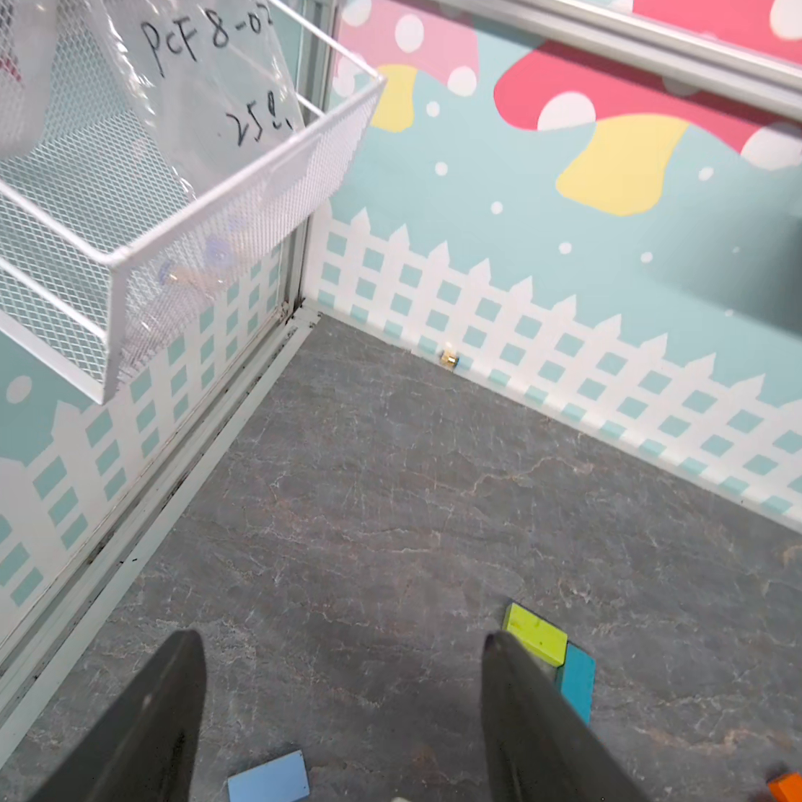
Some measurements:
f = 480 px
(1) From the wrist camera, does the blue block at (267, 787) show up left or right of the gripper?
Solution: Left.
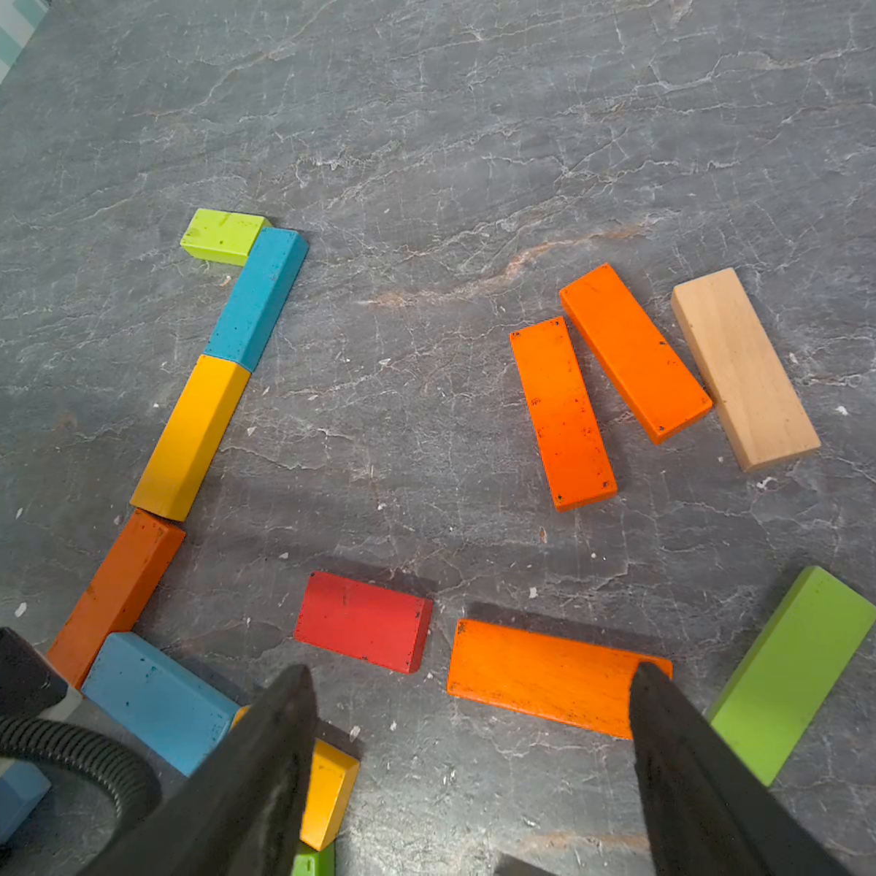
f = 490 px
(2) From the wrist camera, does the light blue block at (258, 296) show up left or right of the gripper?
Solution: Left.
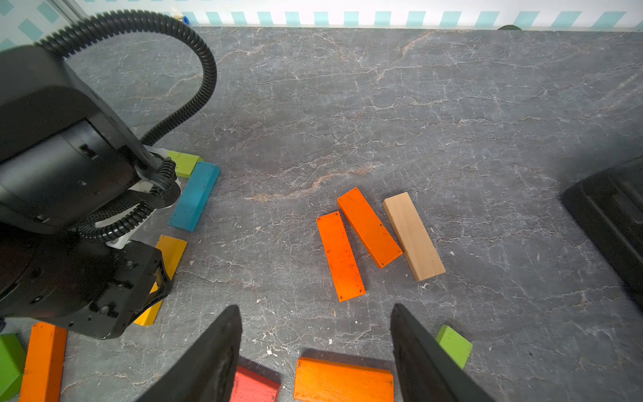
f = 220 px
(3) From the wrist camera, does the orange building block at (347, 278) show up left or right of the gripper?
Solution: Right.
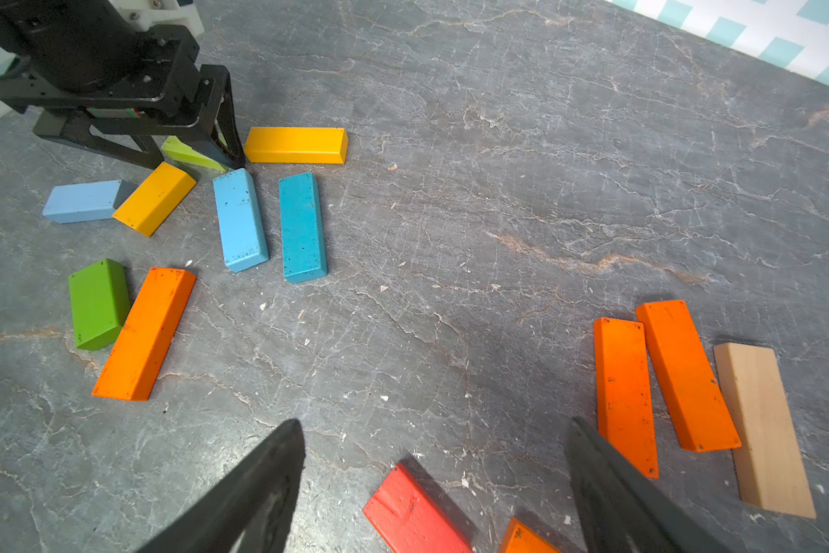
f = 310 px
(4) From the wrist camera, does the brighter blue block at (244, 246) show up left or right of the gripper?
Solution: Left.
